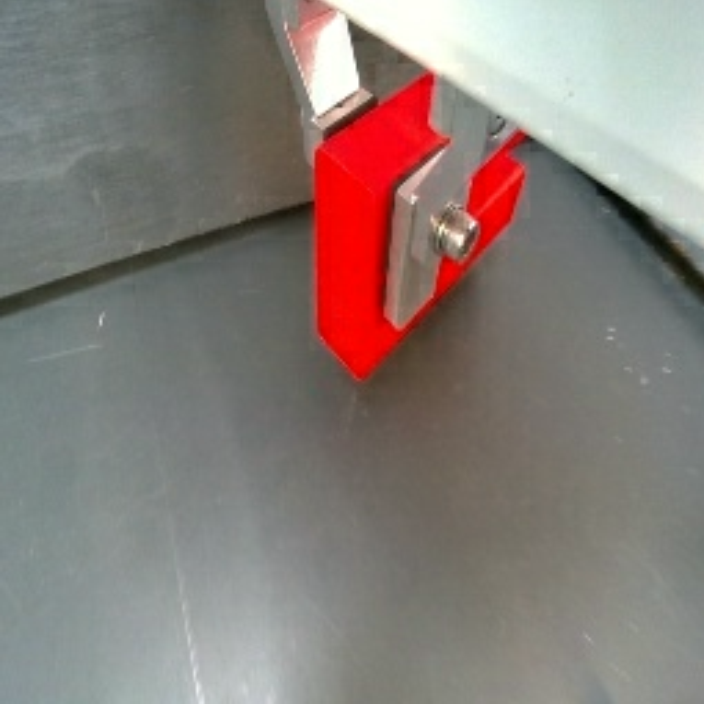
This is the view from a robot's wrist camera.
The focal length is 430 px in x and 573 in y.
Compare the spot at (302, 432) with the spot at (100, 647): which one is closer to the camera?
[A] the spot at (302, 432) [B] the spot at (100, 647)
[B] the spot at (100, 647)

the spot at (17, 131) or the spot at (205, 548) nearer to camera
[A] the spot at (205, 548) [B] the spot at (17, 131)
[A] the spot at (205, 548)

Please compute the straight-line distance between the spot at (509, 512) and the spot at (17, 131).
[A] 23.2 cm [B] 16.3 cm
[A] 23.2 cm

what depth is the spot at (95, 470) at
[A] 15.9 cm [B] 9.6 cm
[A] 15.9 cm

